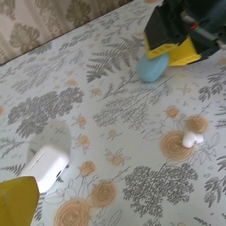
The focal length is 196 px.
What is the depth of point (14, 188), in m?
0.079
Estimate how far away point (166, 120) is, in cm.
27.5
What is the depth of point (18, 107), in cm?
33.7
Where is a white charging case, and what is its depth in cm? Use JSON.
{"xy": [47, 166], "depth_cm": 23.4}
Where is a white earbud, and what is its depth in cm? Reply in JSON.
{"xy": [190, 138], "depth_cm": 23.8}
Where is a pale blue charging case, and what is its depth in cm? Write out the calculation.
Location: (151, 68)
Edge pixels: (135, 68), (165, 67)
Size in the image = sqrt((165 - 135)^2 + (68 - 67)^2) = 30 px
Actual size ≈ 5.0 cm
Depth = focal length * actual size / size in the image = 196 * 5.0 / 30 = 32.7 cm
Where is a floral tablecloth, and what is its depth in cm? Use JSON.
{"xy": [120, 110], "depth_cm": 29.9}
